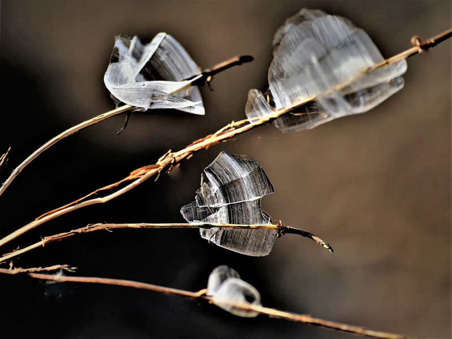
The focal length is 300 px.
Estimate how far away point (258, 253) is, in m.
0.109
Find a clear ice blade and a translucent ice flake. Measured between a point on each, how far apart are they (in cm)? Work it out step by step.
Clear ice blade: pixel (234, 205), depth ≈ 10.4 cm
Translucent ice flake: pixel (323, 72), depth ≈ 8.8 cm
Offset across the image ≈ 4.7 cm
Depth offset = 10.4 - 8.8 = 1.6 cm
Total distance = sqrt(offset across the image^2 + depth offset^2) = sqrt(4.7^2 + 1.6^2) = 5.0 cm
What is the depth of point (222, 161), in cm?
10.8
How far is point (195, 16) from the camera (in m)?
0.115
